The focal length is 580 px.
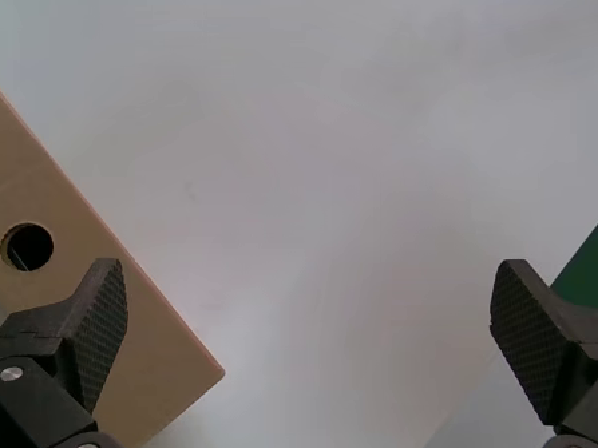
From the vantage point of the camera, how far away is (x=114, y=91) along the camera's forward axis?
50.7cm

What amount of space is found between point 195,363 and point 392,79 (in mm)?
449

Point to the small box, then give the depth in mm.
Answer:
(15, 254), 234 mm

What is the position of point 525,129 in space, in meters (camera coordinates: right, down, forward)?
(0.251, -0.105, 0.661)

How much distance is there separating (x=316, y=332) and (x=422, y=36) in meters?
0.34

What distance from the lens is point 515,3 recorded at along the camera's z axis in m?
0.69

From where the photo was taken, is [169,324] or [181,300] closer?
[169,324]

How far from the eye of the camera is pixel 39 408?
0.09 meters

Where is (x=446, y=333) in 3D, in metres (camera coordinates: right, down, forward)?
(0.145, 0.109, 0.578)

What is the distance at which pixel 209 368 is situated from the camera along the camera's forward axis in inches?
9.43

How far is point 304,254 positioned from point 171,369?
12.30 inches

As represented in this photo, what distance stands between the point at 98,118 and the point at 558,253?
492 millimetres

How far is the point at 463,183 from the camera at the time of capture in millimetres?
618

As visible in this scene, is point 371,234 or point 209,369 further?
point 371,234

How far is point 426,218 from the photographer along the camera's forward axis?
23.40 inches

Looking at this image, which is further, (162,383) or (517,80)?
(517,80)

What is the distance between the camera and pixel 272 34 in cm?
57.2

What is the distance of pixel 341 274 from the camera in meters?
0.55
